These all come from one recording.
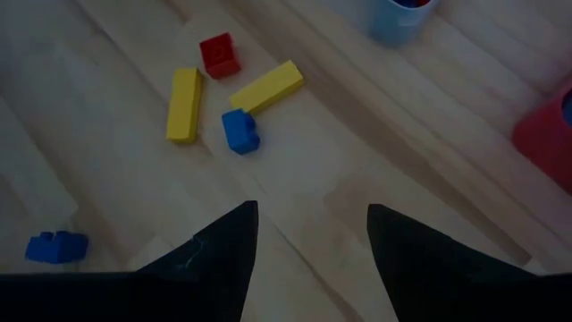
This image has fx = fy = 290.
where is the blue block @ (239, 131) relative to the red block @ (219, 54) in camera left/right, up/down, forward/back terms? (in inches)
right: 1.0 / down: 3.1 / back: 1.1
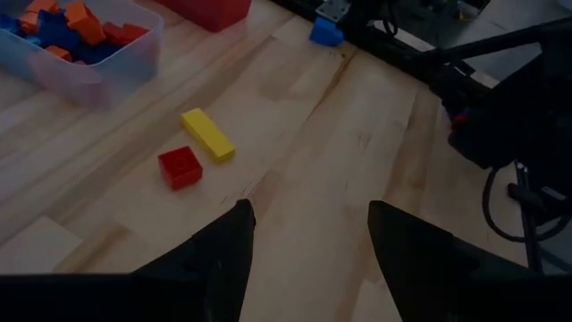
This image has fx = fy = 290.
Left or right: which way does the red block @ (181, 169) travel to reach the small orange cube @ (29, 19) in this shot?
left
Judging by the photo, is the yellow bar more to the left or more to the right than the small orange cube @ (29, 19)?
right
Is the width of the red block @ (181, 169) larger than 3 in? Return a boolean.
False
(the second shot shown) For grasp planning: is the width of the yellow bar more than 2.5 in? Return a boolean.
False
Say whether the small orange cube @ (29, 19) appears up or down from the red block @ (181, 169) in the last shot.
up
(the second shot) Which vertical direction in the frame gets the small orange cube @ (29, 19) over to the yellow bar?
down
